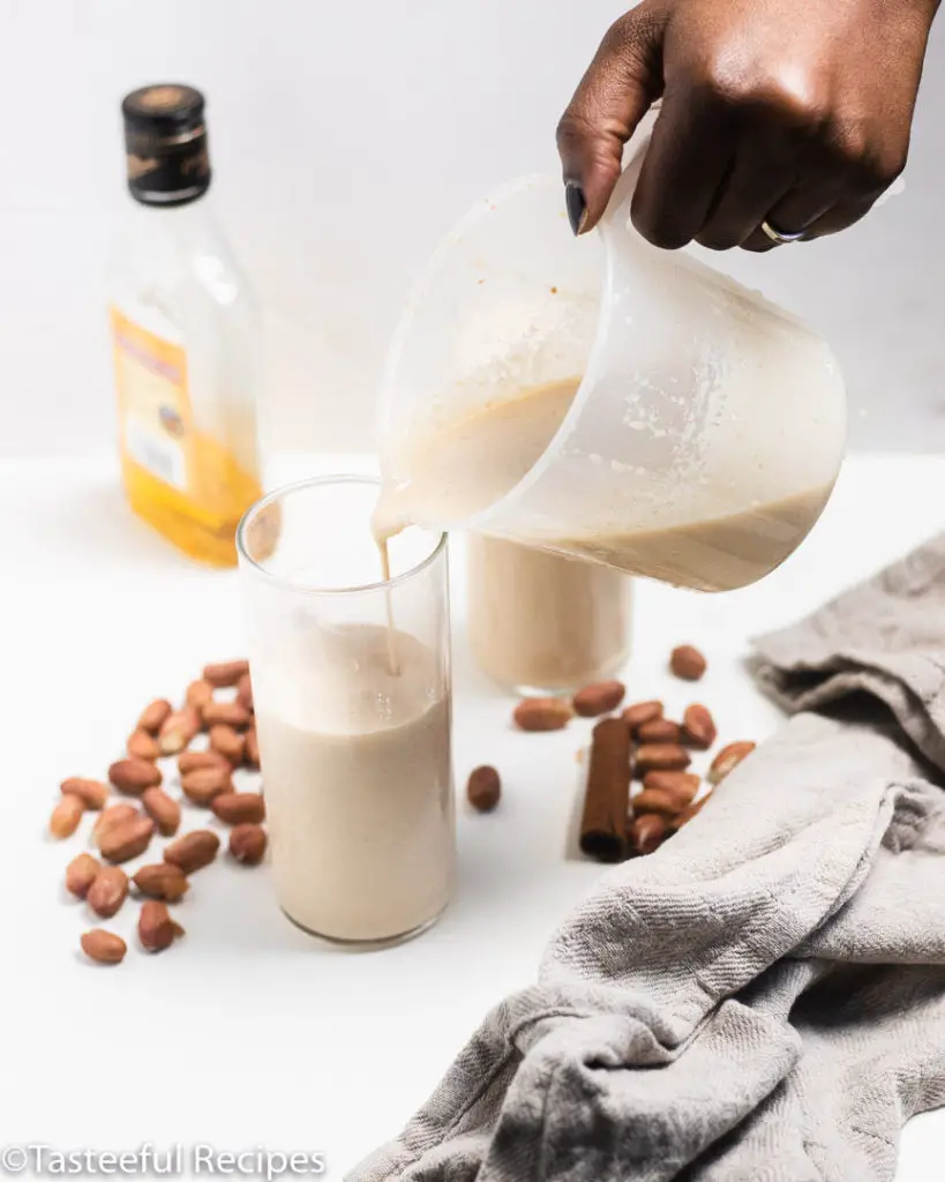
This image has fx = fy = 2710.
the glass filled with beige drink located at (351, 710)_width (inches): 2
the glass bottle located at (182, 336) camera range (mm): 974
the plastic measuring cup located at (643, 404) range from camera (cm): 75
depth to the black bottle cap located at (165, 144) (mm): 927
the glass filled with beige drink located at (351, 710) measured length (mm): 142
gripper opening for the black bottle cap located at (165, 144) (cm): 3
